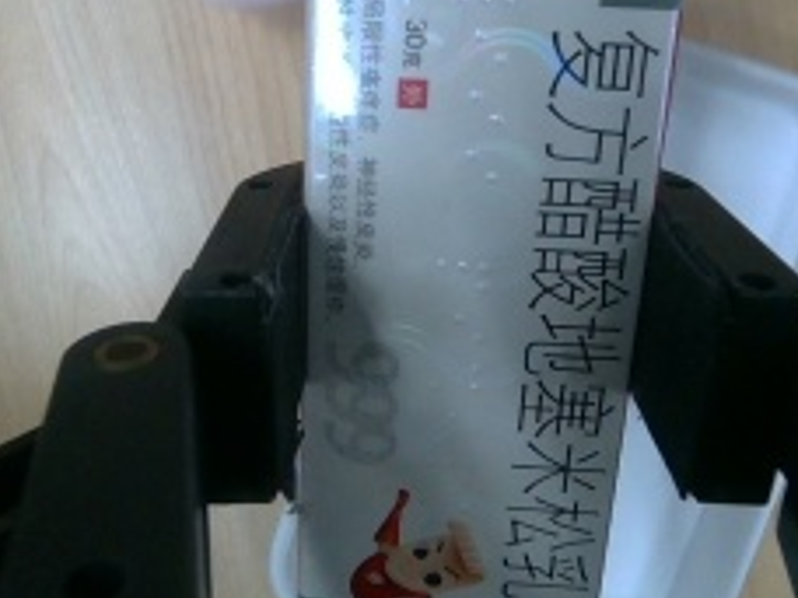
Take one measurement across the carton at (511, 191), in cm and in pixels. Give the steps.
True span ≈ 3.4 cm
Opposite edges: (311, 188), (650, 194)
Apparent span = sqrt((650 - 311)^2 + (194 - 188)^2) = 339 px
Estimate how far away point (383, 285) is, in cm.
7.8
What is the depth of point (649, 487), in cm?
28.4
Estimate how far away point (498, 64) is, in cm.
7.3
